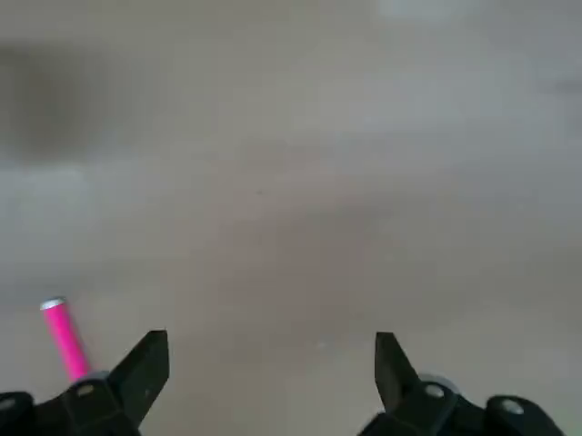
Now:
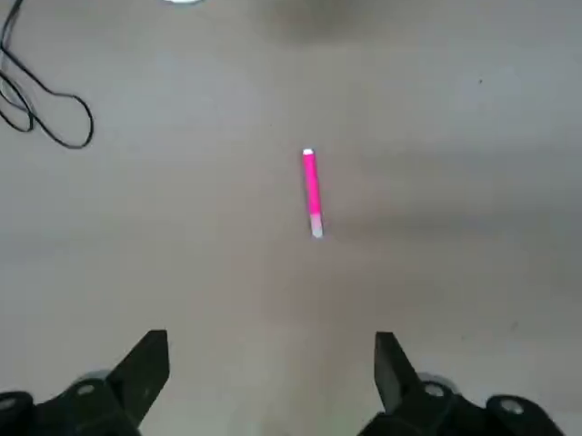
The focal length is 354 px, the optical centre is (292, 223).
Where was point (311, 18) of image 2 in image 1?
[22, 137]
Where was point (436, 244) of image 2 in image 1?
[250, 377]
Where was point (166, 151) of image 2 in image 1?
out of view
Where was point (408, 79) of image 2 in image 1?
[172, 199]
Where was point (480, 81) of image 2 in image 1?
[260, 191]
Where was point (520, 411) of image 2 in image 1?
on the gripper
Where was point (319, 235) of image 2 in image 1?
hidden
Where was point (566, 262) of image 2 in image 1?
hidden
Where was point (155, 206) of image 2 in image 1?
out of view
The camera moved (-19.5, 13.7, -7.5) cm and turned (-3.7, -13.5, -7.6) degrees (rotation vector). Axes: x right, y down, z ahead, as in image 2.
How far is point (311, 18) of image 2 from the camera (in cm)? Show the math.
Match in image 1: (22, 137)
Lens distortion: small
With the camera's turn undone = (22, 137) rotated by (3.7, 13.5, 7.6) degrees = (145, 99)
Disparity in x = 145 - 311 = -166 px
Pixels from centre = 145 - 292 = -147 px
Depth = (focal length * move right - pixels from centre * move ahead) / disparity = (354 * (-19.5) - (-147) * (-7.5)) / (-166) = (-6903 - 1102.5) / (-166) = -8005.5 / (-166) = 48.2 cm
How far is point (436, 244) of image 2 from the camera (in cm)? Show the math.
Match in image 1: (250, 377)
Lens distortion: small
With the camera's turn undone = (250, 377) rotated by (3.7, 13.5, 7.6) degrees = (316, 348)
Disparity in x = 316 - 436 = -120 px
Pixels from centre = 316 - 292 = 24 px
Depth = (focal length * move right - pixels from centre * move ahead) / disparity = (354 * (-19.5) - 24 * (-7.5)) / (-120) = (-6903 - (-180)) / (-120) = -6723 / (-120) = 56.0 cm
